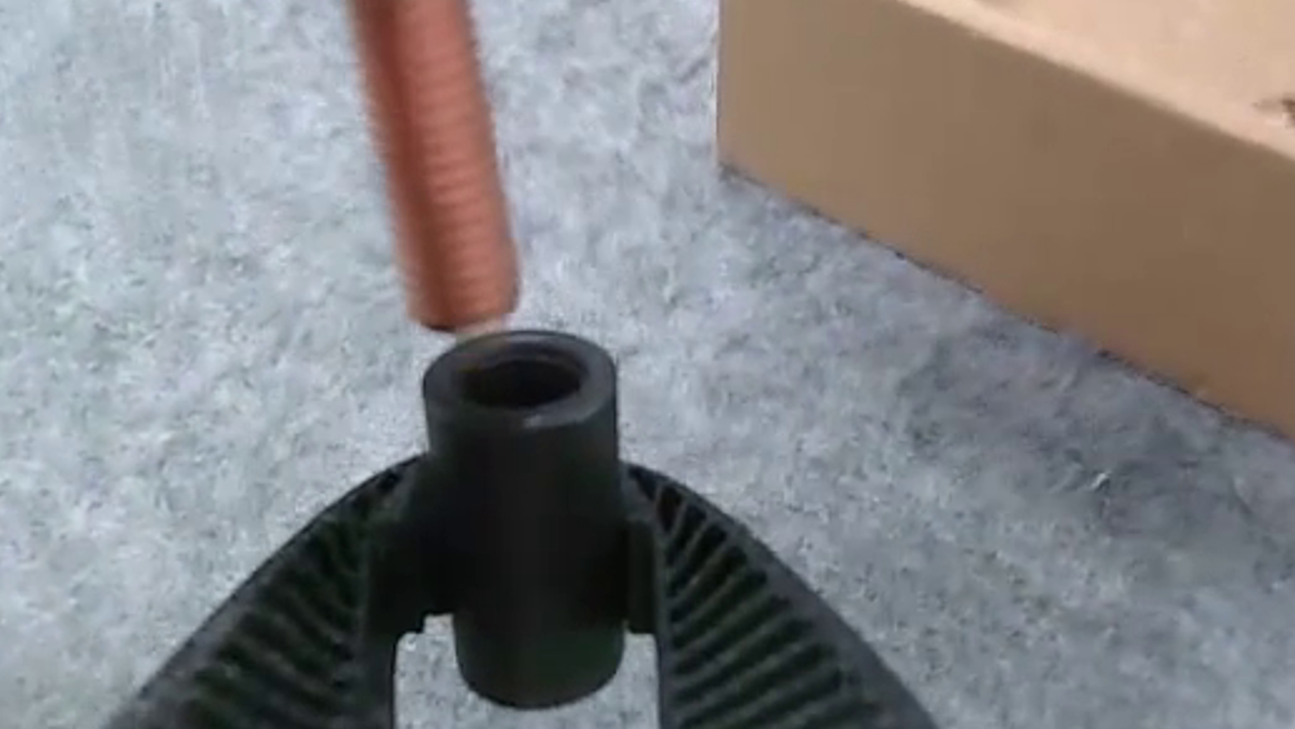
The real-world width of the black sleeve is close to 24 millimetres.
